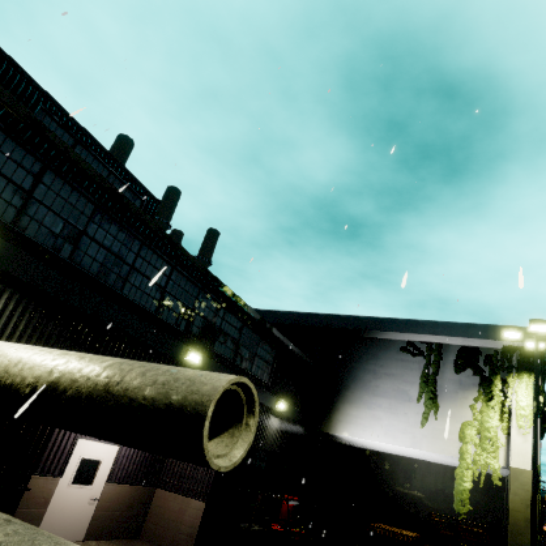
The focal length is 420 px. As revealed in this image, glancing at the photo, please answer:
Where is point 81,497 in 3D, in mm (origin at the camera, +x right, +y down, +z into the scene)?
(-5091, 6109, 11464)

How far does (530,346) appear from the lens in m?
16.0

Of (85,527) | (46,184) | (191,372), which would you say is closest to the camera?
(191,372)

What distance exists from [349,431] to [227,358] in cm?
840

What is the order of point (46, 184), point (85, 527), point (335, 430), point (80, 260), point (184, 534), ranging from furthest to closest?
point (335, 430) → point (184, 534) → point (85, 527) → point (80, 260) → point (46, 184)

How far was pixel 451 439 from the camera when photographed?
16652mm

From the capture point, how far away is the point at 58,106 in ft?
39.9

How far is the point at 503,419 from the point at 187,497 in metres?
12.7

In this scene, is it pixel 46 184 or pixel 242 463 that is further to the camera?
pixel 242 463

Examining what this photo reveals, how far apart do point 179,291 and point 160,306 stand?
80 centimetres

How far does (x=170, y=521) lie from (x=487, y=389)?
13360 millimetres

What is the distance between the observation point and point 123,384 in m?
5.13

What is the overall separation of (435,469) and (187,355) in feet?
50.1

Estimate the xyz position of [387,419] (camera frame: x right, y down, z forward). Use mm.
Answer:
(5278, 6818, 18256)

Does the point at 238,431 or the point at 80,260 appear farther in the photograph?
the point at 80,260

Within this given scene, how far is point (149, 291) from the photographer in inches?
433

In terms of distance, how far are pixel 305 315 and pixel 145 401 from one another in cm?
1738

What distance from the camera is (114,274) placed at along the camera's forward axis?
10110 millimetres

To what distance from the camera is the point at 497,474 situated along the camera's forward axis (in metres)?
15.2

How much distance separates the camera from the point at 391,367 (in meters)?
19.4

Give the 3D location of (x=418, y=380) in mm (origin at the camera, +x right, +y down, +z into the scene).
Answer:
(6811, 5095, 18497)

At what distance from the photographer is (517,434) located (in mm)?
15245
